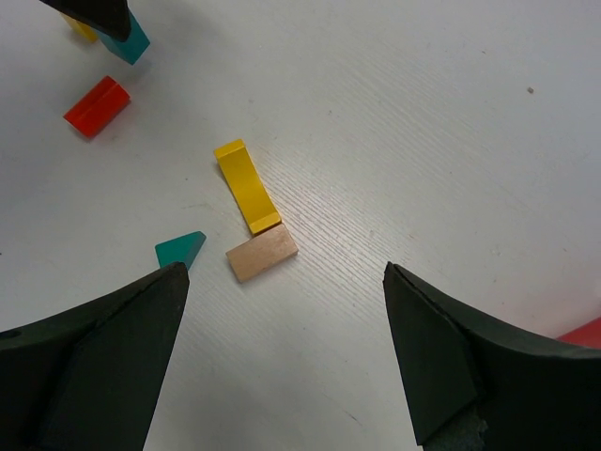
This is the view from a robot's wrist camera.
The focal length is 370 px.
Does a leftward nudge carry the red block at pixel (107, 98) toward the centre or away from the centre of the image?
away from the centre
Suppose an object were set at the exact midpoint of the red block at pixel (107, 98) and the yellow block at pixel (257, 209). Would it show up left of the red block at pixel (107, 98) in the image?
no
